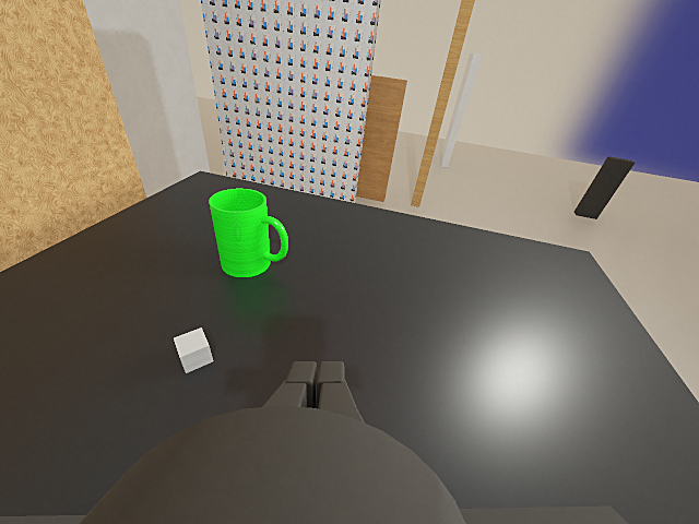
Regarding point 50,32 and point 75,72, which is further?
point 75,72

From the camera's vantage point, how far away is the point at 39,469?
9.21 inches

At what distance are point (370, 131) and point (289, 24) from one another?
2.690ft

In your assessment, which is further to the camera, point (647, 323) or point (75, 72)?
point (647, 323)

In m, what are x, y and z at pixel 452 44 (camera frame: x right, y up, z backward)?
(0.601, 1.269, -1.748)

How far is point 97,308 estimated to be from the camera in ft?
1.193

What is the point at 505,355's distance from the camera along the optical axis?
371 millimetres

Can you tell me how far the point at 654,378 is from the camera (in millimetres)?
367

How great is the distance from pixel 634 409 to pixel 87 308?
0.638 m

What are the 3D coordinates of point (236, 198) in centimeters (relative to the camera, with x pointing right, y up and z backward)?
(-16.2, 9.2, -43.1)

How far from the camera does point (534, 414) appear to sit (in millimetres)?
313

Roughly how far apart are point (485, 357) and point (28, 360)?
493mm

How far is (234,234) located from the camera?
0.390 meters

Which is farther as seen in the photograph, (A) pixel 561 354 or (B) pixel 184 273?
(B) pixel 184 273

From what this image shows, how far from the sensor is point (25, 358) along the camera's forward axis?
0.998 ft

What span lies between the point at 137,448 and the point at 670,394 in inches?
22.10

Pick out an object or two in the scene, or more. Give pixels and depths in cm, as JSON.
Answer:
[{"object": "mug", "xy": [245, 231], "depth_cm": 39.2}, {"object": "cube", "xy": [193, 349], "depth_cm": 30.1}]

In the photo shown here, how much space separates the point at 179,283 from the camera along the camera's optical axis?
0.412 meters
